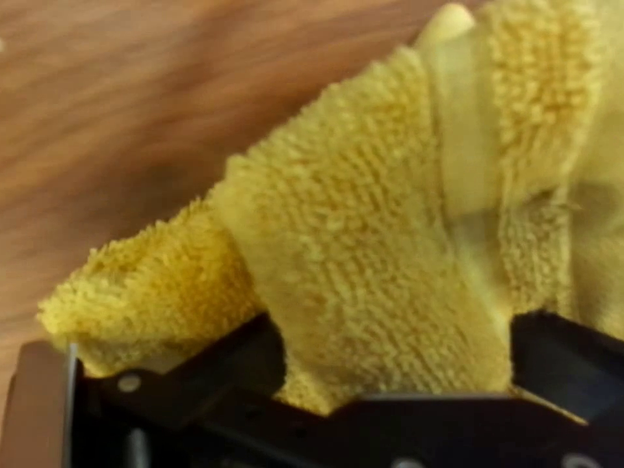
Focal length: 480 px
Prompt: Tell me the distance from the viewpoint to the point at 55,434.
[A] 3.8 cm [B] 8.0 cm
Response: B

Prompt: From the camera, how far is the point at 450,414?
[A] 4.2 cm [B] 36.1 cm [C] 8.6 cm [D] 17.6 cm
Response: C

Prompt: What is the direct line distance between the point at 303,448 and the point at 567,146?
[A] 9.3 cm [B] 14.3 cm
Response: A

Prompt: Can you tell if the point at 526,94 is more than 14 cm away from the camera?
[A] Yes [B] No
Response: B

